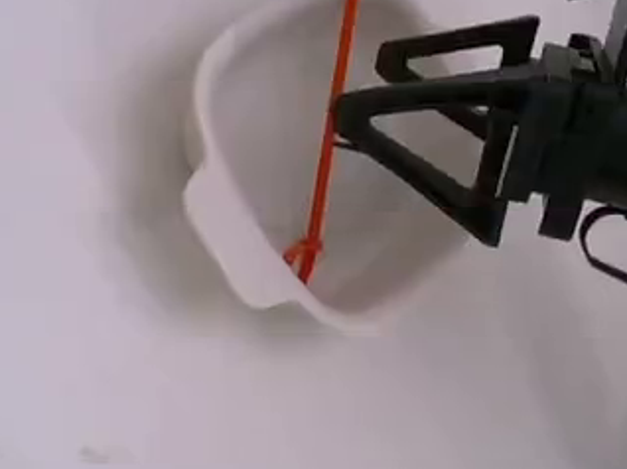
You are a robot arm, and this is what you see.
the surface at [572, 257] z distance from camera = 561 millimetres
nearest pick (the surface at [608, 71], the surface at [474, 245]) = the surface at [608, 71]
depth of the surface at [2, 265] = 279 millimetres
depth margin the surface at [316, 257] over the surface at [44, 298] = 92 millimetres
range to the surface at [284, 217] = 370 millimetres
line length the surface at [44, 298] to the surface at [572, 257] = 400 millimetres
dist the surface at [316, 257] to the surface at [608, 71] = 161 millimetres
